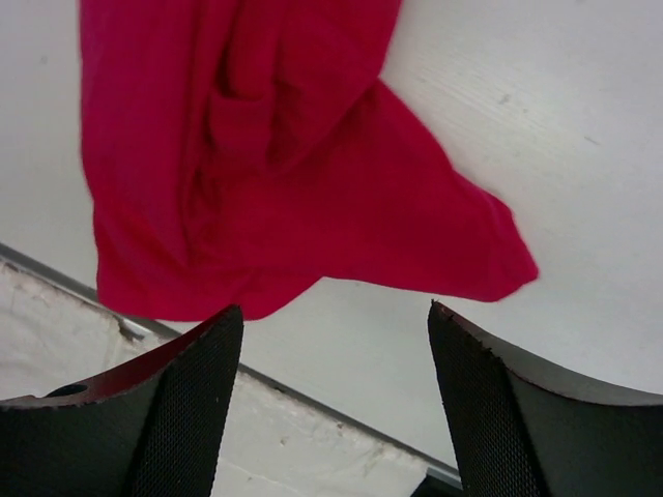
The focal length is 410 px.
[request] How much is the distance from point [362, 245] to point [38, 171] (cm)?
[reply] 24 cm.
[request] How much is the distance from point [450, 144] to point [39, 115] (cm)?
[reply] 28 cm.
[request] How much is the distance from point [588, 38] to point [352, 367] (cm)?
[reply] 27 cm.
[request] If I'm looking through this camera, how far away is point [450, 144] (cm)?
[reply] 26 cm.
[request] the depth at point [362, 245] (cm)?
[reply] 28 cm.
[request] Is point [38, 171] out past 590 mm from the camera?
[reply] No.
